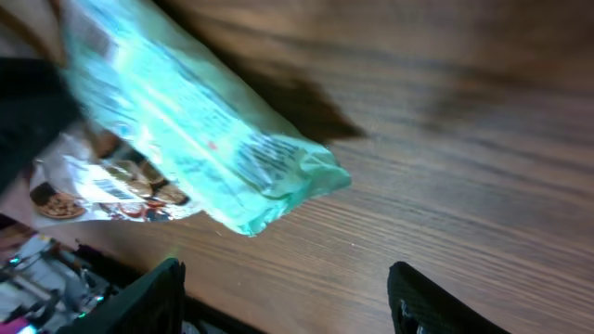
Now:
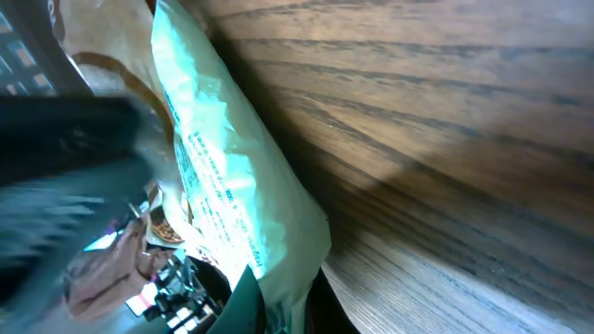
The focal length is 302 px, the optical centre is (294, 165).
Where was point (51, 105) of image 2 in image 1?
moved
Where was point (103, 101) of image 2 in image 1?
moved
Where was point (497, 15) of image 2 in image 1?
out of view
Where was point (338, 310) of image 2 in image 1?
on the gripper
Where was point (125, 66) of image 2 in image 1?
out of view
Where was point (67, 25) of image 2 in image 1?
out of view
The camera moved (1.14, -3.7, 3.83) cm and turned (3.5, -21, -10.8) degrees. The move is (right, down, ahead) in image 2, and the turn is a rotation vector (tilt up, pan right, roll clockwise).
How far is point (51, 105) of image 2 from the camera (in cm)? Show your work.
Same point in image 1: it moved, so can't triangulate
Depth ≈ 8.1 cm
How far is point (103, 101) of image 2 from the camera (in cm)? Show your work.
Same point in image 1: it moved, so can't triangulate
Depth ≈ 9.0 cm
